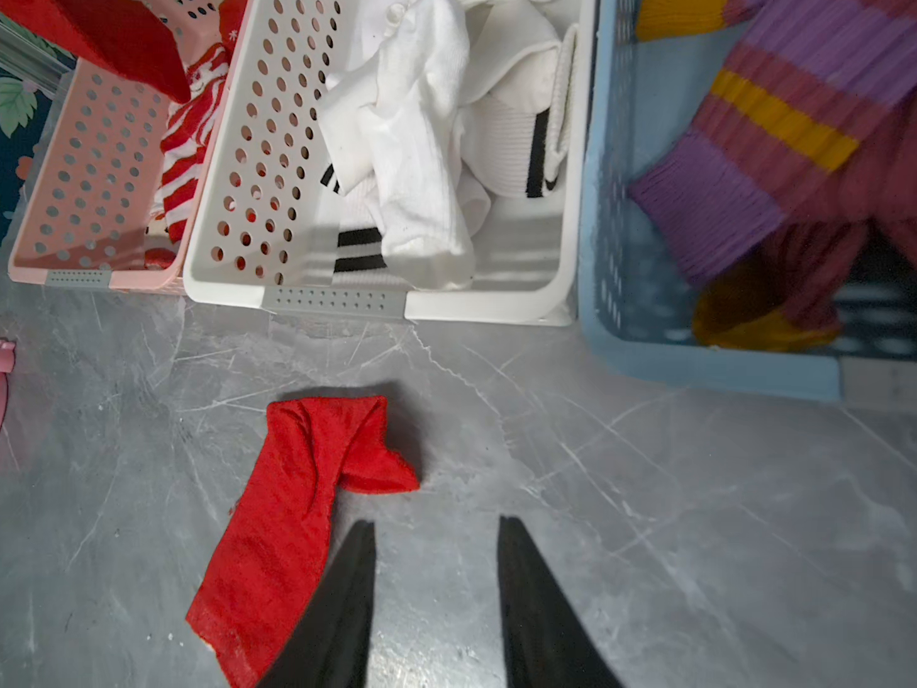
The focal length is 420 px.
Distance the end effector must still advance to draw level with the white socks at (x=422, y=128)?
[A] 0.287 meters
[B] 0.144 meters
B
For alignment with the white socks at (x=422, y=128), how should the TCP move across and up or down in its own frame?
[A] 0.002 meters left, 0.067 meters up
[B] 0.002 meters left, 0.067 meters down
A
